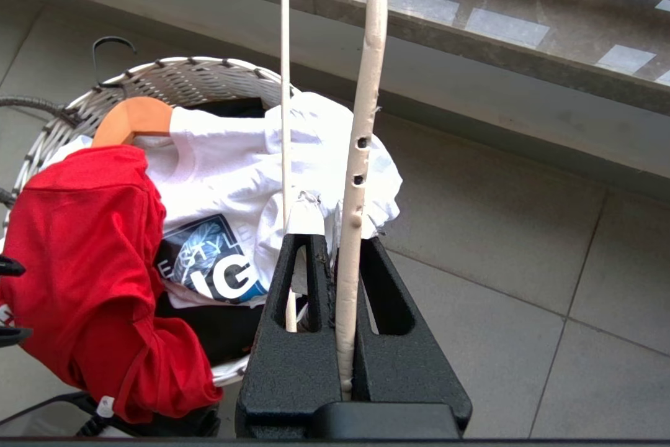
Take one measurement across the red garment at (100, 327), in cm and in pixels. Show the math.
Physical span ≈ 25.3 cm
Endpoints: (51, 166), (130, 422)
Apparent span = √((130 − 51)² + (422 − 166)²) = 268 px
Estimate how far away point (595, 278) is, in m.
0.65
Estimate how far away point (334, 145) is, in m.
0.36
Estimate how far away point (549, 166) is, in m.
0.68
